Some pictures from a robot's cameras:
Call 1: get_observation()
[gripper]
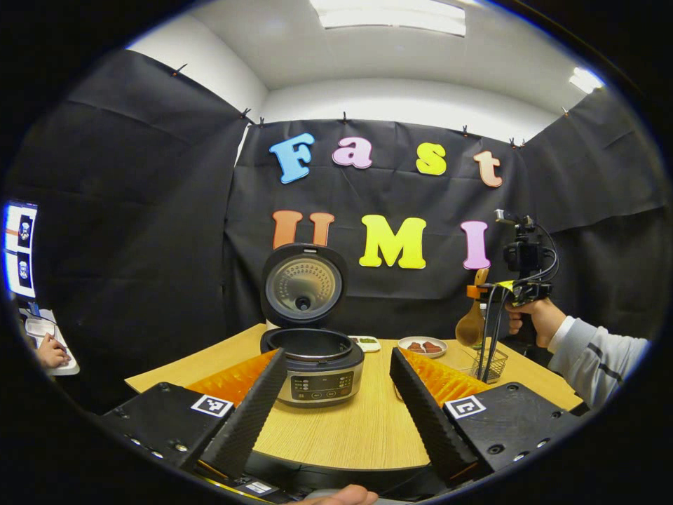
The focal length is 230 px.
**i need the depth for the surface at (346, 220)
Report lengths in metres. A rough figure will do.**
1.05m.

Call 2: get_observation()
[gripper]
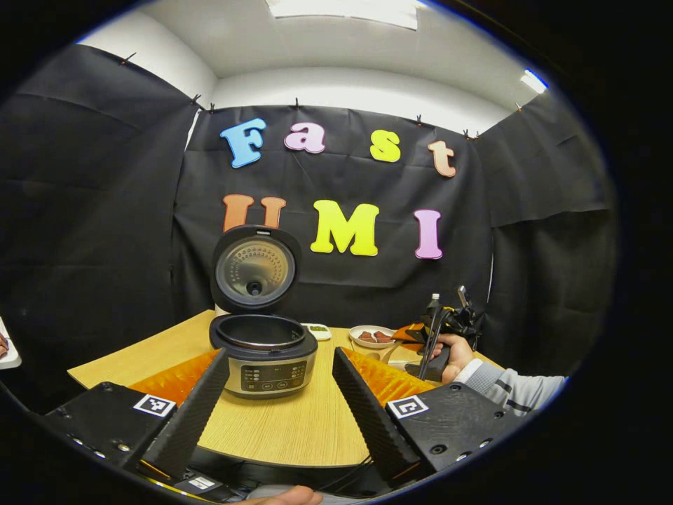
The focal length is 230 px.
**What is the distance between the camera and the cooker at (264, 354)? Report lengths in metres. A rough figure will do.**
0.31m.

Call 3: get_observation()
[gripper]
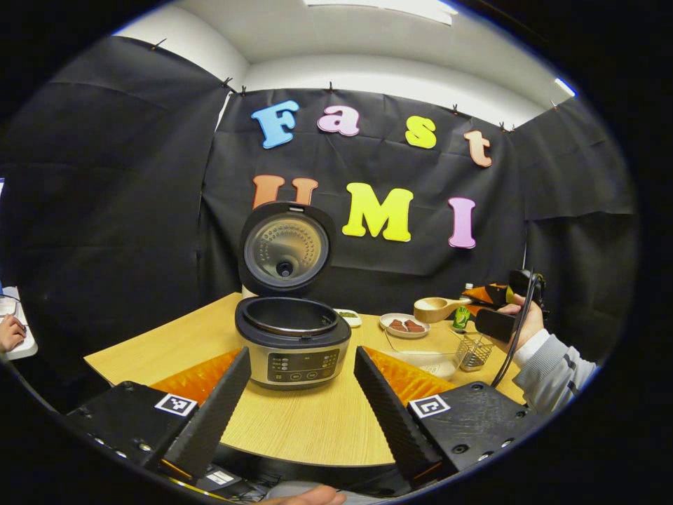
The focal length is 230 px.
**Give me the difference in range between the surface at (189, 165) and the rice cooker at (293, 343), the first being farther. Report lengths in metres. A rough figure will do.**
0.49m.

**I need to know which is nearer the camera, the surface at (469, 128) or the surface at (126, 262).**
The surface at (126, 262).

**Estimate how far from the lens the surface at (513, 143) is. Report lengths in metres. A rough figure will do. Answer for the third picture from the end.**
0.92m.

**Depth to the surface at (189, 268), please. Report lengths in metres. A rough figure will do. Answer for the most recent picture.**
0.89m.

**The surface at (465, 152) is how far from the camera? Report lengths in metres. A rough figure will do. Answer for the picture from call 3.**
0.96m.

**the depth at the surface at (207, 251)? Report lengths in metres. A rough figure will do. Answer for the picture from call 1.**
0.95m.

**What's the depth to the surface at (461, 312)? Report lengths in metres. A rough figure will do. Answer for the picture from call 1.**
0.97m.

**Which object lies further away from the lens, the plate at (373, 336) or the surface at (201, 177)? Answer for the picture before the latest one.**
The surface at (201, 177).

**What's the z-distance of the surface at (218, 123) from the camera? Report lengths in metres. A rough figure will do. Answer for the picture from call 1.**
0.89m.

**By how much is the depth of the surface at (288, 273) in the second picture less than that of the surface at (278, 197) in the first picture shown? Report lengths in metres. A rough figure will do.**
0.57m.

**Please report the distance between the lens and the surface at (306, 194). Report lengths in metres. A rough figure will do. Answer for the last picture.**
0.97m.

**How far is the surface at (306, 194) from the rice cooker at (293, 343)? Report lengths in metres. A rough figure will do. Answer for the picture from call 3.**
0.80m.

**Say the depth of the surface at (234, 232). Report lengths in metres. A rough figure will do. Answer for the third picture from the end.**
1.05m.

